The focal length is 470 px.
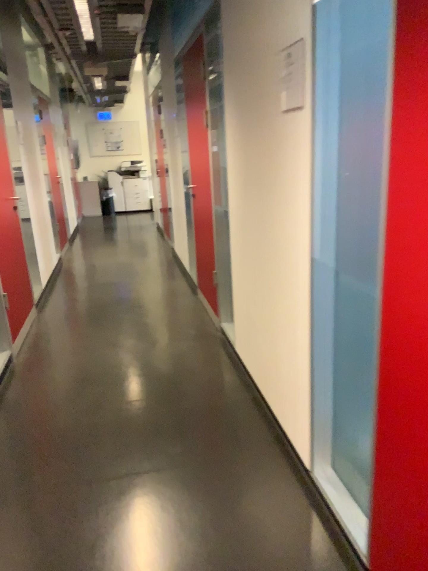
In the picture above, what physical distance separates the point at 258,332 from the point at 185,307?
72.2 inches

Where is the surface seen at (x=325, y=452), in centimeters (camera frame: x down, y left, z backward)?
(71, -46, -192)

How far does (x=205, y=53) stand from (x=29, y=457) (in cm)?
265

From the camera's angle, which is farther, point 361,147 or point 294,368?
point 294,368

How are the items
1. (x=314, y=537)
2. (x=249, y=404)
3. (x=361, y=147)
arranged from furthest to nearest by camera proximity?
(x=249, y=404)
(x=314, y=537)
(x=361, y=147)

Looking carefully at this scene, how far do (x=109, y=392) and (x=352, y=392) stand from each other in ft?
5.29

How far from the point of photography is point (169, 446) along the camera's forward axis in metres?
2.27

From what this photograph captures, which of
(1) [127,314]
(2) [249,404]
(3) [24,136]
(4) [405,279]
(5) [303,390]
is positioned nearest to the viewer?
(4) [405,279]

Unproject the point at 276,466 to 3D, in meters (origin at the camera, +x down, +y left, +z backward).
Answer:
(0.83, -0.28, -2.10)

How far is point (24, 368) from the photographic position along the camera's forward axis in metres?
3.20

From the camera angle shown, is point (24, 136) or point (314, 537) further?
point (24, 136)

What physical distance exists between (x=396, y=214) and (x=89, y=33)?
3389mm

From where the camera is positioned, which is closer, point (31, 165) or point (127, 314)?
point (127, 314)

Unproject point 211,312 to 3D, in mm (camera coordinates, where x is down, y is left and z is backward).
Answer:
(273, 11, -3885)

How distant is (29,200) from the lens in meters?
4.50

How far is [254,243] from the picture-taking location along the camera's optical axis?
2.36 metres

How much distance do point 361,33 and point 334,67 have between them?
0.63 feet

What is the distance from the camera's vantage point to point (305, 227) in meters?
1.73

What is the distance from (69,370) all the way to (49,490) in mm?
1180

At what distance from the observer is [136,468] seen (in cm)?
212

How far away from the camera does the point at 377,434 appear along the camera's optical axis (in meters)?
1.28

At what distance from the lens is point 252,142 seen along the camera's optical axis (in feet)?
7.29

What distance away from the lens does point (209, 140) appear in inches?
130
